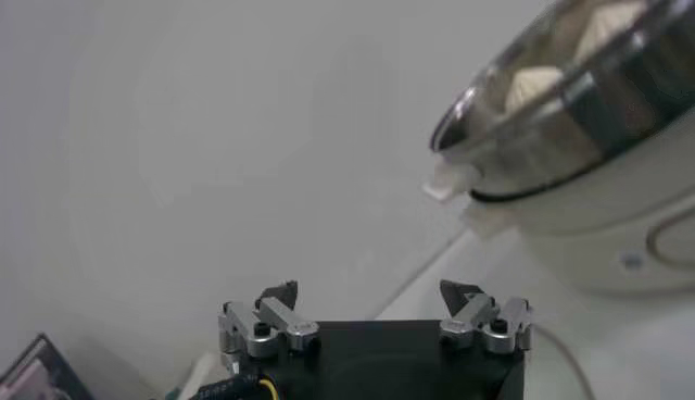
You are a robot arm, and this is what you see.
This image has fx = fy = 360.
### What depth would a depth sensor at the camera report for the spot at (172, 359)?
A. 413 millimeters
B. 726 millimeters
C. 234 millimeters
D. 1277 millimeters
B

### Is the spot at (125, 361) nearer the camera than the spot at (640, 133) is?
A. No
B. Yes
A

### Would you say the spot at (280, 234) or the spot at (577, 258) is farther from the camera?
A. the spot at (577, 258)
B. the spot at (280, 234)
B

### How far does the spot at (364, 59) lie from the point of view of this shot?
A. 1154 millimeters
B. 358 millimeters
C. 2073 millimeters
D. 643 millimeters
D

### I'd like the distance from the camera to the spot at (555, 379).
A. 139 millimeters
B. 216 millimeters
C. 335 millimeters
C

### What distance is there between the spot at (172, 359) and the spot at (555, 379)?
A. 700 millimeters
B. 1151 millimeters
A

